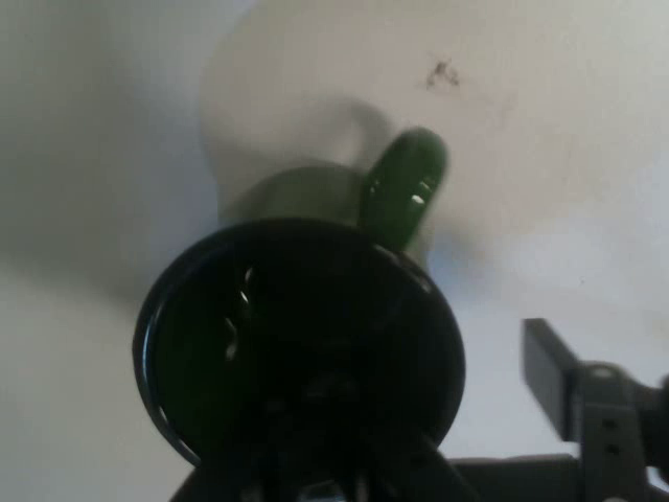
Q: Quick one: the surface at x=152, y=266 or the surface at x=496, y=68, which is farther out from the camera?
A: surface at x=152, y=266
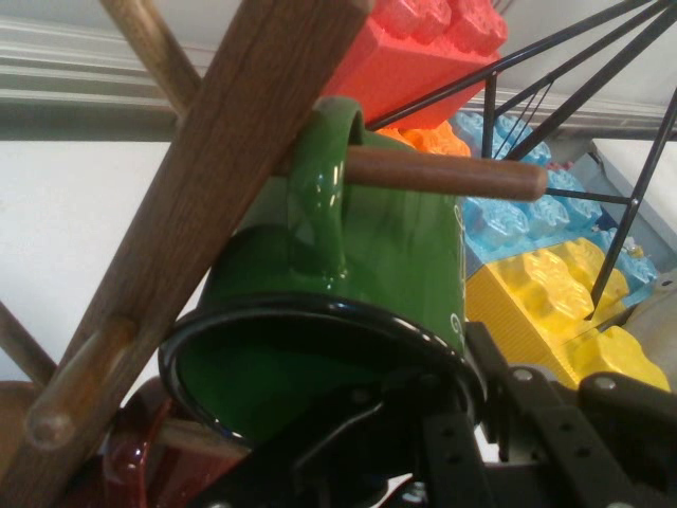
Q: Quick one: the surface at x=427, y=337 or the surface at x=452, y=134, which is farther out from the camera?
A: surface at x=452, y=134
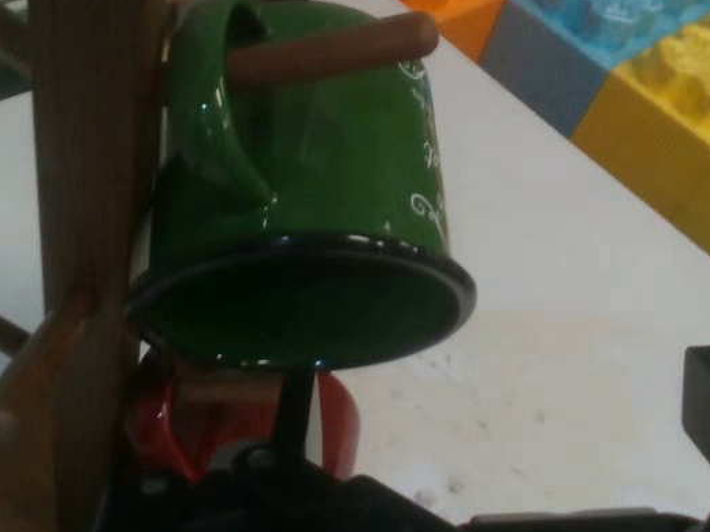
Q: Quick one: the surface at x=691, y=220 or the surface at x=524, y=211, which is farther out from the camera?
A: surface at x=691, y=220
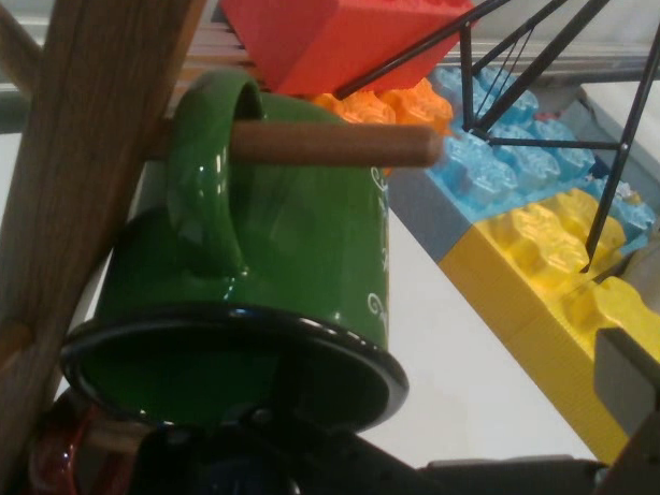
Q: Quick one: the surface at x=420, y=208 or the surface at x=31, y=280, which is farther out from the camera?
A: surface at x=420, y=208
